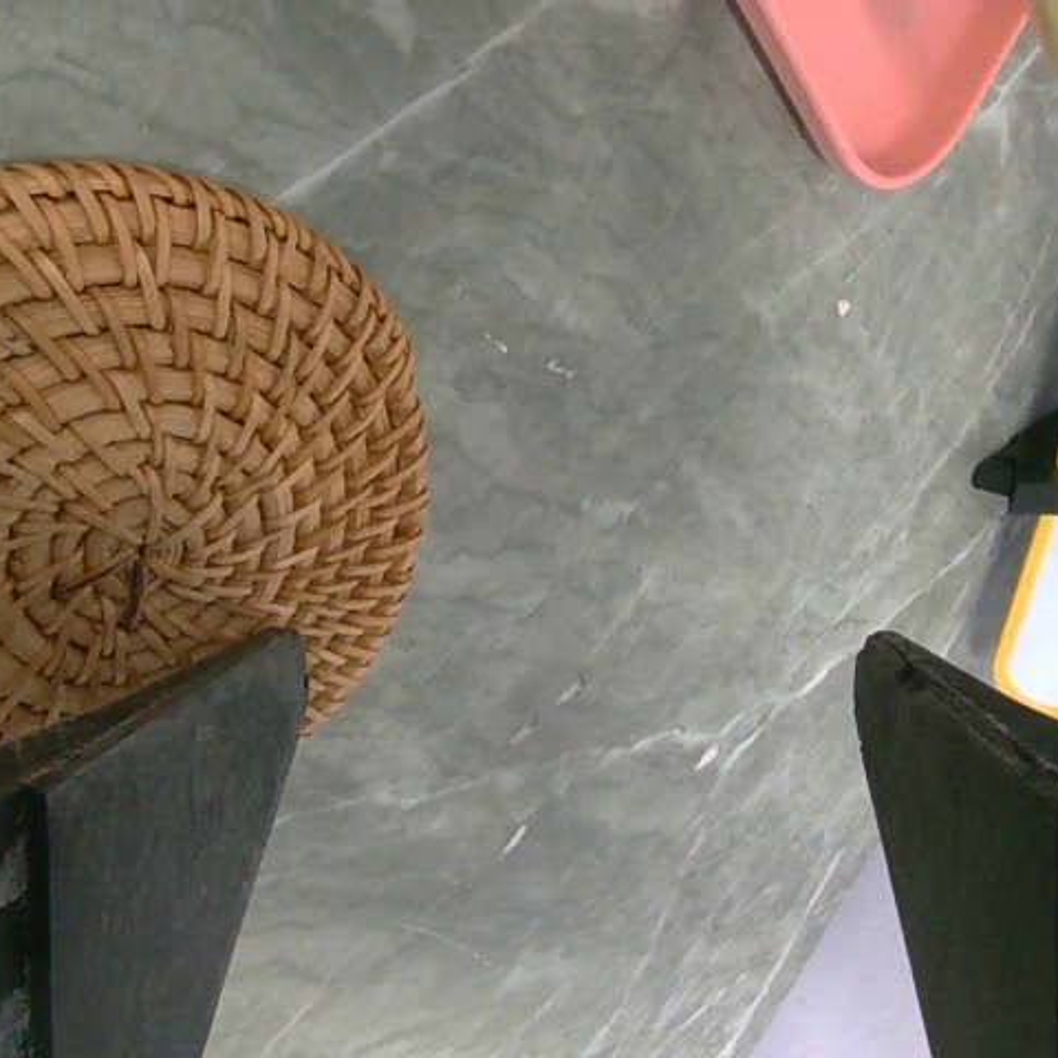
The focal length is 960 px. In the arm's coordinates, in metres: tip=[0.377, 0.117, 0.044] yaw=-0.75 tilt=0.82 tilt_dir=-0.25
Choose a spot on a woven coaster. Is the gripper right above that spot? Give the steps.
Woven coaster: at (47, 428)
Where the gripper would land: (433, 550)
Offset right in the picture ~ -0.056 m
Offset up in the picture ~ 0.044 m
Picture right, in the arm's axes = (cos(yaw), sin(yaw)) = (cos(-0.75), sin(-0.75)) = (0.732, -0.682)
Picture up, in the arm's axes = (-sin(yaw), cos(yaw)) = (0.682, 0.732)
Move = offset right * picture right + offset up * picture up = -0.056 * (0.732, -0.682) + 0.044 * (0.682, 0.732) = (-0.011, 0.070) m
Goal = tip + move = (0.377, 0.117) + (-0.011, 0.070) = (0.366, 0.187) m
Distance to move = sqrt((-0.011)**2 + 0.070**2) = 0.071 m
Lined up (within 0.02 m)? 0.071 >= 0.02, so no
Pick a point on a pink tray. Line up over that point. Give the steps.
Pink tray: at (884, 65)
Where the gripper would land: (433, 550)
Offset right in the picture ~ 0.122 m
Offset up in the picture ~ 0.076 m
Picture right, in the arm's axes = (cos(yaw), sin(yaw)) = (cos(-0.75), sin(-0.75)) = (0.732, -0.682)
Picture up, in the arm's axes = (-sin(yaw), cos(yaw)) = (0.682, 0.732)
Move = offset right * picture right + offset up * picture up = 0.122 * (0.732, -0.682) + 0.076 * (0.682, 0.732) = (0.141, -0.028) m
Goal = tip + move = (0.377, 0.117) + (0.141, -0.028) = (0.518, 0.089) m
Distance to move = sqrt(0.141**2 + (-0.028)**2) = 0.144 m
Lined up before moving (within 0.02 m)? 0.144 >= 0.02, so no
